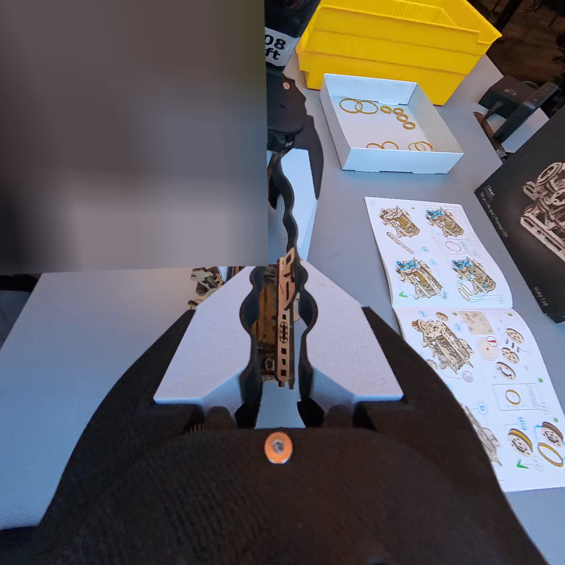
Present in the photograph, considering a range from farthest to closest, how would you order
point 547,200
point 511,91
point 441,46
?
point 511,91 > point 441,46 > point 547,200

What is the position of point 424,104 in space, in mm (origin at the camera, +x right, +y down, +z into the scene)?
(235, -295, 392)

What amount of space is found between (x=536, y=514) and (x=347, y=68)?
0.573 meters

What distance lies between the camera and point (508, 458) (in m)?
0.194

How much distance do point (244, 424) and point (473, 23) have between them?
2.205 ft

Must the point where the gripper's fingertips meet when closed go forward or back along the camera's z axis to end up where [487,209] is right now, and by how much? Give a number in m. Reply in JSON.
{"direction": "forward", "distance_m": 0.172}

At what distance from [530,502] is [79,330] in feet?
1.259

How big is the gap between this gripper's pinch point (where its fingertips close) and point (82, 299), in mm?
185

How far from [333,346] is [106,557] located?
65 mm

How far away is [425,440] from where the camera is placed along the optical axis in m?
0.055

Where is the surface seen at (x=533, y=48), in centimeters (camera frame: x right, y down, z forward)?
(306.1, -286.0, 289.6)

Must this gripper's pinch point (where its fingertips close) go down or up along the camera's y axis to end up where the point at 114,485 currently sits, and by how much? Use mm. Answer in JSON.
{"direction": "down", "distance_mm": 52}

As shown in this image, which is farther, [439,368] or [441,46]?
[441,46]

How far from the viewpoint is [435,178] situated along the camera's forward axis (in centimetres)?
34.8

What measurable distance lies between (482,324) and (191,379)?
0.949ft

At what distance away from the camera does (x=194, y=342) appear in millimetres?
80

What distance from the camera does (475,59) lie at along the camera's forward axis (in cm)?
37.9

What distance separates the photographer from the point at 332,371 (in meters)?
0.071

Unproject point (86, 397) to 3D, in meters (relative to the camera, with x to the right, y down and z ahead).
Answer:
(-0.147, 0.086, 0.178)

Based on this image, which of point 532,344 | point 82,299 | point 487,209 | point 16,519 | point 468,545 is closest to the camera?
point 468,545

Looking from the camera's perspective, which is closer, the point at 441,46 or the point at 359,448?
the point at 359,448

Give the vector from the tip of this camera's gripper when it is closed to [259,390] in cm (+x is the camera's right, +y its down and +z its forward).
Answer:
(-1.7, 10.1, 4.0)

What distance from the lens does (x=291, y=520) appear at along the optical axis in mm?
41

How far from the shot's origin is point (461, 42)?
1.181 feet

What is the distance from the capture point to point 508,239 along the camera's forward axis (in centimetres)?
30.0

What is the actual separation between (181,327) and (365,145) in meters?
0.394

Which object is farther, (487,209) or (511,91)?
(511,91)
